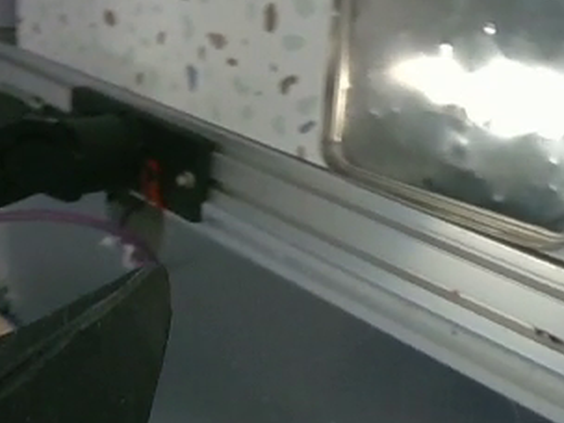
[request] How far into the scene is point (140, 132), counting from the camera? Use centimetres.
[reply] 62.2 cm
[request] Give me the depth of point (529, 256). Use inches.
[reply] 15.4 in
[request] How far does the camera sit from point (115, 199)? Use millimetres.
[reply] 699 mm
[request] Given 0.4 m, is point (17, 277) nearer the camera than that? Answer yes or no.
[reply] No
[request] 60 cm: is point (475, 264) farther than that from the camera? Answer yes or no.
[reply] No
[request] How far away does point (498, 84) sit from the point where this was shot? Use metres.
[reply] 0.386 m
